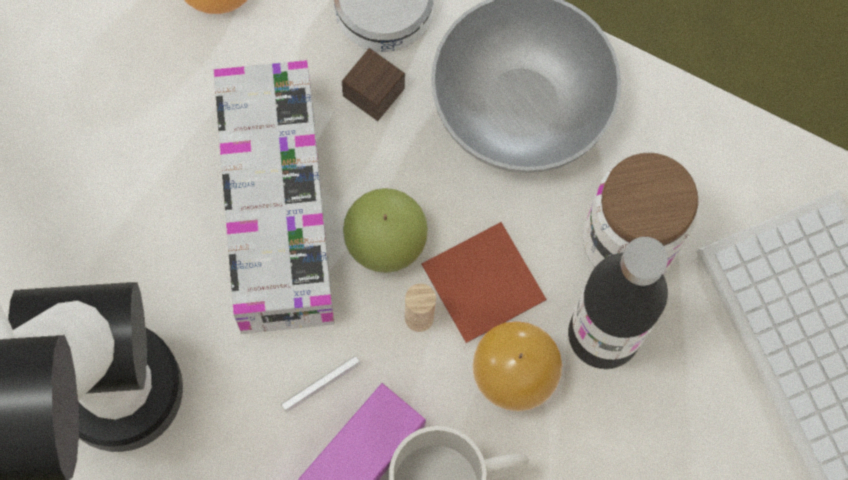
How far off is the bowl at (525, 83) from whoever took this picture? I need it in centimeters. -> By my estimate, the bowl at (525, 83) is 142 centimetres from the camera.
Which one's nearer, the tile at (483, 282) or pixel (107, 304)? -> In this photo, of the tile at (483, 282) and pixel (107, 304), the one closer to the camera is pixel (107, 304).
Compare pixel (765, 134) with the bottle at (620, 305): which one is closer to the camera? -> Checking pixel (765, 134) against the bottle at (620, 305), the one with less depth is the bottle at (620, 305).
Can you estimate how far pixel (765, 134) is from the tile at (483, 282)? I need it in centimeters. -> Going straight from the tile at (483, 282) to pixel (765, 134) covers 27 centimetres.
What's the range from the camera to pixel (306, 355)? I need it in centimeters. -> The scene depth at pixel (306, 355) is 136 centimetres.
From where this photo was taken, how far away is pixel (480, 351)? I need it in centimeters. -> The z-distance from the camera to pixel (480, 351) is 131 centimetres.
